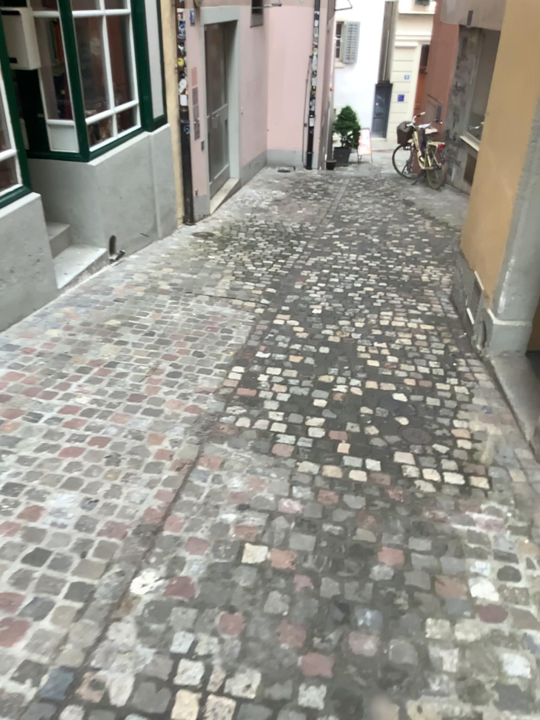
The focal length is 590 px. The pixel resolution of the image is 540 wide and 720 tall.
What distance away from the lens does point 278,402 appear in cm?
324

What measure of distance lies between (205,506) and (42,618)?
0.75 metres

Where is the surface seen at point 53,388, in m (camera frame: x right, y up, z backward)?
(-1.15, -0.19, -3.18)

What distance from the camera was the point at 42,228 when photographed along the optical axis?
13.7 ft

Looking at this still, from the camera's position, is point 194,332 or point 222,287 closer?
point 194,332

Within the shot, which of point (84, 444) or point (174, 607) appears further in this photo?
point (84, 444)

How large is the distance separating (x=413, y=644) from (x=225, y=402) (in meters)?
1.64

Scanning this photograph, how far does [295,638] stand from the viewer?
1.85 m

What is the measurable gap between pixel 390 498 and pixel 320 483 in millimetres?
306

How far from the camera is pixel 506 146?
3.65 meters

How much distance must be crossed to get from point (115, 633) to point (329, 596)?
2.31ft

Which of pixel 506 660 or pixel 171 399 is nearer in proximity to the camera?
pixel 506 660

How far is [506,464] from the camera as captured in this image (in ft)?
9.29

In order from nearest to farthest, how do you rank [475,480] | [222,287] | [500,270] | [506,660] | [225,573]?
[506,660] → [225,573] → [475,480] → [500,270] → [222,287]

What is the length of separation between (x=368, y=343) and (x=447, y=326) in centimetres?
71

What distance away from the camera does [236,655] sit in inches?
70.4

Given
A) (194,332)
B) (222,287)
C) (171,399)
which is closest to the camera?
(171,399)

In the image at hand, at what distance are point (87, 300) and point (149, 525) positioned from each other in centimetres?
248

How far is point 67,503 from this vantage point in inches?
93.2

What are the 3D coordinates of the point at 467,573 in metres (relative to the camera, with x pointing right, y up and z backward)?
(0.72, -0.80, -2.16)

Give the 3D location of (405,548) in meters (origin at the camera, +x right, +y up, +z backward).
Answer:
(0.52, -0.75, -2.26)

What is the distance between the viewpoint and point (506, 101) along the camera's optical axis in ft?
11.9

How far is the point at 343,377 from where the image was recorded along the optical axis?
3.57 metres
